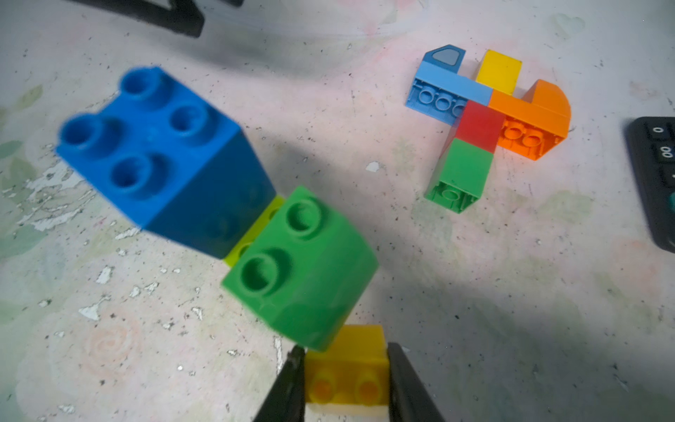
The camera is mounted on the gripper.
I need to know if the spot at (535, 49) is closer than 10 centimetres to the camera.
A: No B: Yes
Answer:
A
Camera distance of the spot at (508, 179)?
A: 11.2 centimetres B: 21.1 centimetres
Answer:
B
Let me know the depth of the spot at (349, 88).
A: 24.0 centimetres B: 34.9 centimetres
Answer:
A
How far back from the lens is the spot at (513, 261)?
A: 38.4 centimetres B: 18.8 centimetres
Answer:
B
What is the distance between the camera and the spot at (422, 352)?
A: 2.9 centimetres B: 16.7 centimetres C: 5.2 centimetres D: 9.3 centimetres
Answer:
B
